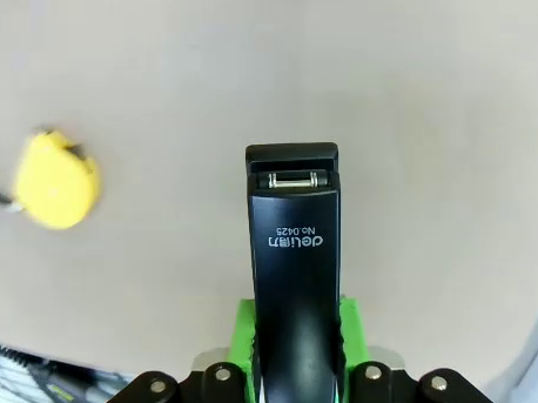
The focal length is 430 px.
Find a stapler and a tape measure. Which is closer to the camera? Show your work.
Stapler: pixel (294, 282), depth ≈ 12.0 cm
Tape measure: pixel (56, 180), depth ≈ 25.6 cm
Depths: 12.0 < 25.6
Closer: stapler
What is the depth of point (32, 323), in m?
0.333
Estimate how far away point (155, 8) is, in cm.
23.6
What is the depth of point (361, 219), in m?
0.299
